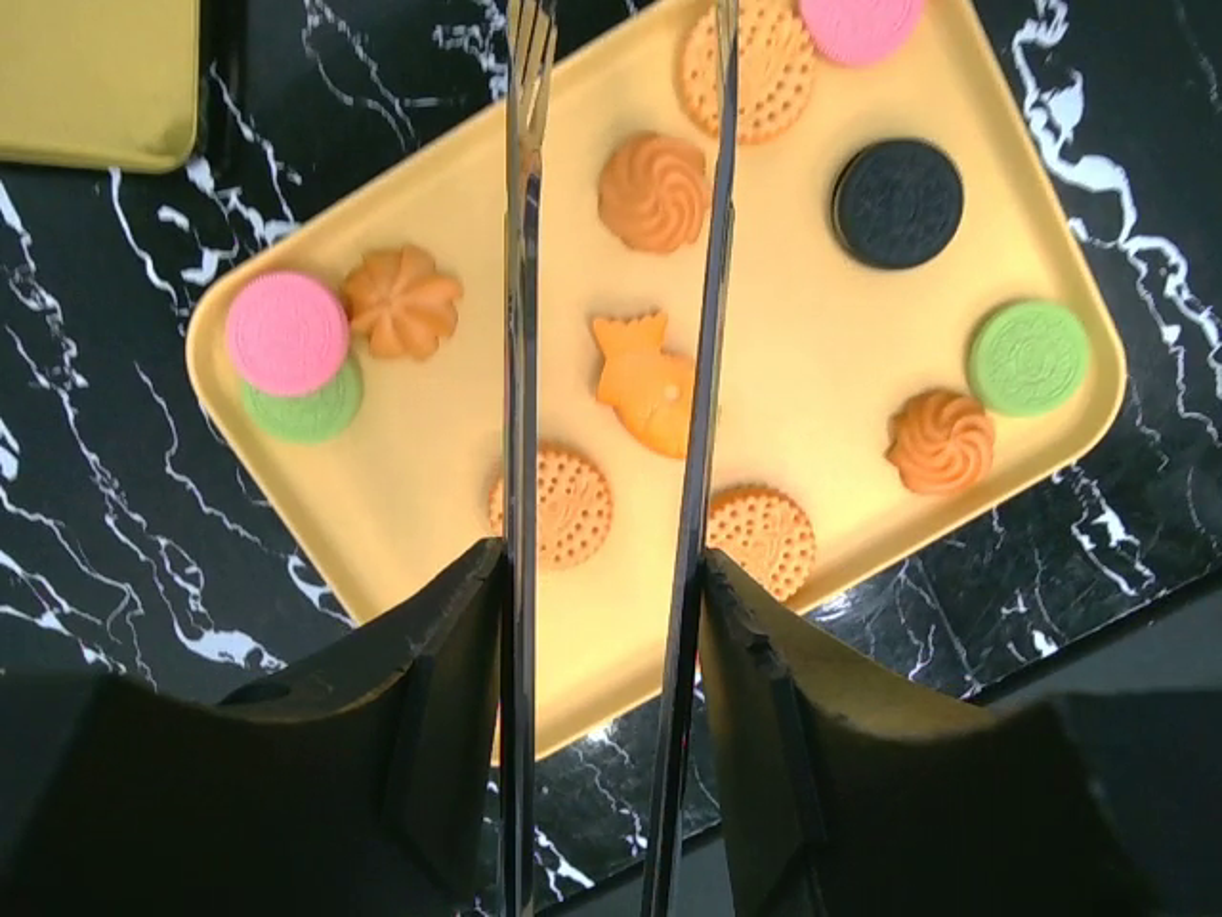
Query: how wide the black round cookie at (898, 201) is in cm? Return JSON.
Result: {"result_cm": 4.7}
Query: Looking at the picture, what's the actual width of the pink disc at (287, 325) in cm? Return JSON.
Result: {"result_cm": 4.5}
